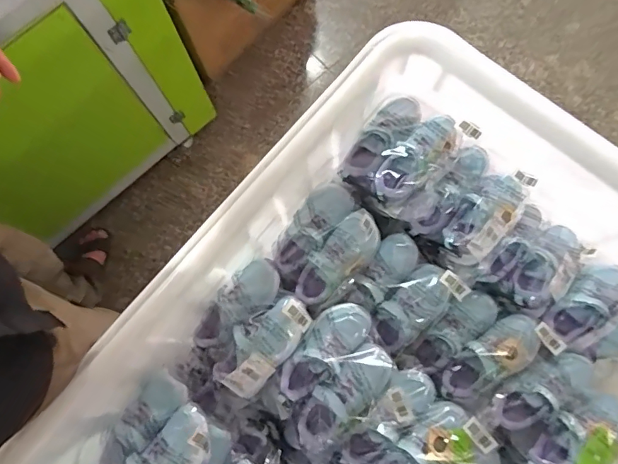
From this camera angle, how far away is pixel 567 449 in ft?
2.226

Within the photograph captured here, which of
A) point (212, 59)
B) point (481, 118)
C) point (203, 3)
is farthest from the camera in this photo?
point (212, 59)

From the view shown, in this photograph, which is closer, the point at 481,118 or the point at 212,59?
the point at 481,118

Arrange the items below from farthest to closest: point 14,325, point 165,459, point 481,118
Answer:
point 481,118 > point 165,459 > point 14,325

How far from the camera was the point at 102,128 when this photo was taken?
1003 millimetres

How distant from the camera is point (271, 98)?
4.623 feet

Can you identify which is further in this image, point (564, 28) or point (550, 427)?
point (564, 28)

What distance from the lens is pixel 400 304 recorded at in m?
0.746

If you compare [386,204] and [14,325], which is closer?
[14,325]

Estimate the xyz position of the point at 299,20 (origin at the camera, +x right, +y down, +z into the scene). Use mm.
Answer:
(-31, -681, 1459)

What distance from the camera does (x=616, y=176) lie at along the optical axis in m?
0.680

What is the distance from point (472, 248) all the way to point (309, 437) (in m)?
0.404

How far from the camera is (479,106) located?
2.451ft

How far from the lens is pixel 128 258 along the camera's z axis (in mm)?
1301

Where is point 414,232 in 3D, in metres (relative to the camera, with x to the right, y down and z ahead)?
(0.187, 0.002, 0.804)

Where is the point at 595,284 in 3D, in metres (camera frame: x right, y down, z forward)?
(0.483, 0.088, 0.765)

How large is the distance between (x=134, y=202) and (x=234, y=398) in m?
0.799

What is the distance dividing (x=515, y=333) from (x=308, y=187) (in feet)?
1.398

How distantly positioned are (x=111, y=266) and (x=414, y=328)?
3.008 feet

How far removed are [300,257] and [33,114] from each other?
0.648 metres

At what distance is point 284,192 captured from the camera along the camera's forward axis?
0.731 m

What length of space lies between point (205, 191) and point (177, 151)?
0.159 m

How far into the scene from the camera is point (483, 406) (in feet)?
2.381
